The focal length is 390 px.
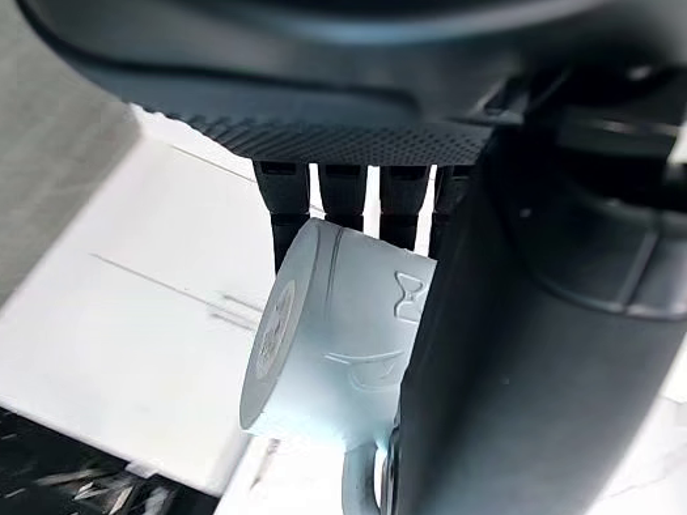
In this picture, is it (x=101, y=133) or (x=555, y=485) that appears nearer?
(x=555, y=485)

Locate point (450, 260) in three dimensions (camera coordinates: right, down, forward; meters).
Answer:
(0.016, 0.000, 0.055)

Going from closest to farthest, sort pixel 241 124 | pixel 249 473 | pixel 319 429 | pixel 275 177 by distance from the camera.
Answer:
pixel 241 124 → pixel 319 429 → pixel 275 177 → pixel 249 473

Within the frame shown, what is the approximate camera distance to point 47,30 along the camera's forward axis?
50 mm

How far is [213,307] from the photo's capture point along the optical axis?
106.3cm

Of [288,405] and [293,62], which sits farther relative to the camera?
[288,405]

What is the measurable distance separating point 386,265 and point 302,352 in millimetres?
34

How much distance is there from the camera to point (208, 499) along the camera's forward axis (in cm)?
89.1

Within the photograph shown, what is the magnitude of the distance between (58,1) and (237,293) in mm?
1076

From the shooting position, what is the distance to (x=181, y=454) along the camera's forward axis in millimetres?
923

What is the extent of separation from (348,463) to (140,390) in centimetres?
104.9

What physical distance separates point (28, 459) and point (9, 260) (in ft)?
1.56

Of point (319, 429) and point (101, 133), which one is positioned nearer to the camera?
point (319, 429)

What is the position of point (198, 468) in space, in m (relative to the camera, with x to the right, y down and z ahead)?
(-0.343, 0.500, 0.913)

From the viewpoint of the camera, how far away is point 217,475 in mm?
909

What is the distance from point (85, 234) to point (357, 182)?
1.20 m

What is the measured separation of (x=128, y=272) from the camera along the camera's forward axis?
1084 mm

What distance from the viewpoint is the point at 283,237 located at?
14.2 centimetres

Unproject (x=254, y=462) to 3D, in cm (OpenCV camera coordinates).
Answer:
(-21.0, 48.5, 90.7)

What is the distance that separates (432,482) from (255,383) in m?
0.07

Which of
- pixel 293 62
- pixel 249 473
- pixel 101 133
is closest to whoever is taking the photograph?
pixel 293 62

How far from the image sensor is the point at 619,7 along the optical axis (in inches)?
1.55

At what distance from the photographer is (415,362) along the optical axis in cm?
6.5
